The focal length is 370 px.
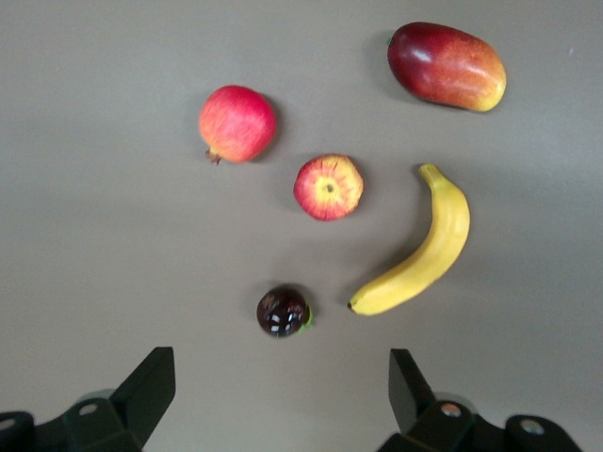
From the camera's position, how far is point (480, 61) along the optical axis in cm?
33.7

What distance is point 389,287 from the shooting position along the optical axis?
1.361 feet

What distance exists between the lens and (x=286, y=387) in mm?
504

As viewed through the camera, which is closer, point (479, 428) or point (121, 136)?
point (479, 428)

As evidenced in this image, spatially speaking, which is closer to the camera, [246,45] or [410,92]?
[410,92]

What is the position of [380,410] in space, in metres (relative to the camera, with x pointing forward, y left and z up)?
(0.495, -0.103, -0.246)

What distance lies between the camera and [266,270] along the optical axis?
0.467 metres

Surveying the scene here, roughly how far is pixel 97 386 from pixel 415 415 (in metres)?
0.577

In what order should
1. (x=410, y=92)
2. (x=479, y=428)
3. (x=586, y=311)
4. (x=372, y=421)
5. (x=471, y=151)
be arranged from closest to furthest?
1. (x=479, y=428)
2. (x=410, y=92)
3. (x=471, y=151)
4. (x=586, y=311)
5. (x=372, y=421)

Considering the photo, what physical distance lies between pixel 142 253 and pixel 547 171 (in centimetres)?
49.9

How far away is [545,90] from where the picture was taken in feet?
1.254

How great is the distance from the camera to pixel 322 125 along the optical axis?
1.368 ft

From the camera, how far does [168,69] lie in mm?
421

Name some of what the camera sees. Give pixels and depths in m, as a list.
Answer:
- fruit group [282,312]: 0.426 m

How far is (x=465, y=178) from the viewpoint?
0.413 m

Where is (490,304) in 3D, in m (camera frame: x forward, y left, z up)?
(0.443, -0.227, -0.091)

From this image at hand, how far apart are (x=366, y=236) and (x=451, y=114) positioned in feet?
0.547

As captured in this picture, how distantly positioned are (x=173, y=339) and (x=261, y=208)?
0.229 meters
